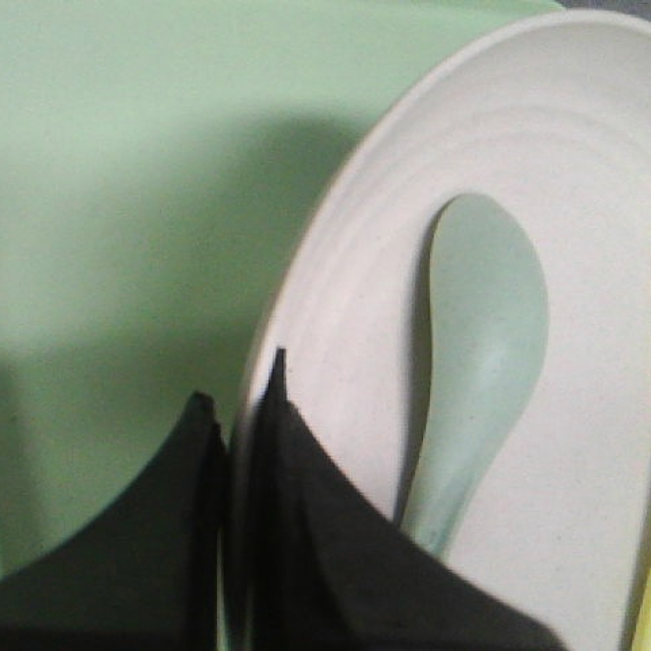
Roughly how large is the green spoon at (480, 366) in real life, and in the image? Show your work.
Real size ≈ 8.1 cm
Edge pixels: (466, 504), (497, 205)
Size in the image = sqrt((497 - 466)^2 + (504 - 205)^2) = 301 px
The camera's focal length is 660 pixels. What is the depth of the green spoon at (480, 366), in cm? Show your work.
Depth = focal length * real size / size in the image = 660 * 8.1 / 301 = 17.8 cm
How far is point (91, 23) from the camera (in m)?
0.226
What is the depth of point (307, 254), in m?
0.129
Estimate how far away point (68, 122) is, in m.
0.212
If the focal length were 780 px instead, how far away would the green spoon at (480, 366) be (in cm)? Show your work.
Depth = focal length * real size / size in the image = 780 * 8.1 / 301 = 21.0 cm
